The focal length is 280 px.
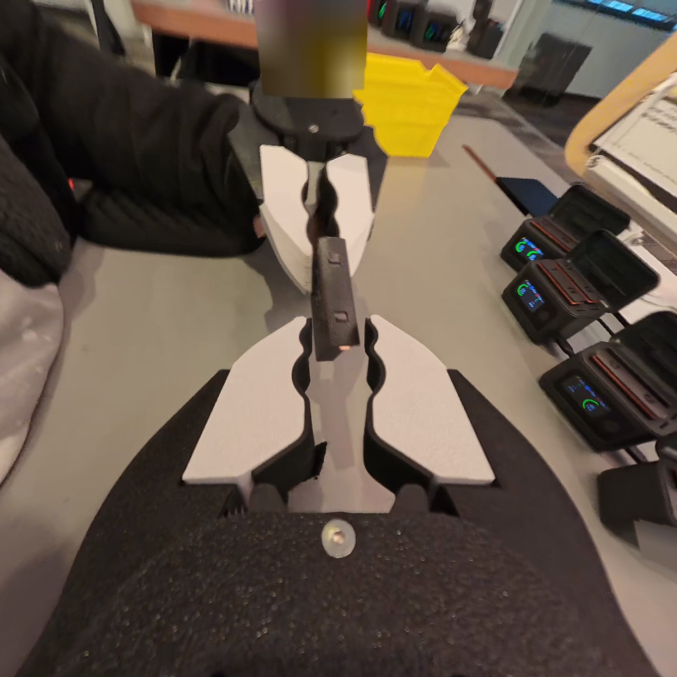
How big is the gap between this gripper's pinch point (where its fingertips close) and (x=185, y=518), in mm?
103

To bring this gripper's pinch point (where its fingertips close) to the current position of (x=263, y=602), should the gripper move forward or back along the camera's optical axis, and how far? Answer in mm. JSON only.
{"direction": "back", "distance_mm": 102}

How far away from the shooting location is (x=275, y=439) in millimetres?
71

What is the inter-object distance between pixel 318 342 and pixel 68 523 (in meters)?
0.176

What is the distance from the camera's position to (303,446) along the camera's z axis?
71mm

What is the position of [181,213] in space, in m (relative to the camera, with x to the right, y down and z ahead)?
(-0.163, -0.129, 0.294)

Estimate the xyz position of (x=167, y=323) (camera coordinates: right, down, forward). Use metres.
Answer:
(-0.145, -0.013, 0.241)

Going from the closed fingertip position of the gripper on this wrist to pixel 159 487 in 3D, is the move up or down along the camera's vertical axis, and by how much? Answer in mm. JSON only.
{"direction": "down", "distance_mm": 40}

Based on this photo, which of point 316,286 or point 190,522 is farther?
point 316,286

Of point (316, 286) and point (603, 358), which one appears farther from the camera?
point (603, 358)

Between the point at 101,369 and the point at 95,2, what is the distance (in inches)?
107.66

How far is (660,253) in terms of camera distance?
47.9 cm

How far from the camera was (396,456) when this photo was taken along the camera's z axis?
67 millimetres

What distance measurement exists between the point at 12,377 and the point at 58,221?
137mm

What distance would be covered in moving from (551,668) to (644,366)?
30.3 cm

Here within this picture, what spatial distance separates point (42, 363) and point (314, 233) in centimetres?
20.9

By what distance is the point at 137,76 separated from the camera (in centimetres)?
24.7

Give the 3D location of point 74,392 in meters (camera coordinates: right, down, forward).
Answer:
(-0.184, 0.038, 0.199)

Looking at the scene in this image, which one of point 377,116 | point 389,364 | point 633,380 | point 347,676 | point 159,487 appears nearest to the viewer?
point 347,676

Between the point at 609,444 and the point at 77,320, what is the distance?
438mm

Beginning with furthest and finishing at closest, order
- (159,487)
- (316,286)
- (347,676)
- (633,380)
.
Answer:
(633,380)
(316,286)
(159,487)
(347,676)

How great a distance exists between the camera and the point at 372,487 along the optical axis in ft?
0.644

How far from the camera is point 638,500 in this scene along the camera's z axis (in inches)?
7.44

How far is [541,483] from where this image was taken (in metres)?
0.061

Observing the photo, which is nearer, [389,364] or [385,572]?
[385,572]

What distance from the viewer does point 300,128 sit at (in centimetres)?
17.2

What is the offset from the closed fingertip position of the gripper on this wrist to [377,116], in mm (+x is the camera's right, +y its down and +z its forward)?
(58, -326, 284)
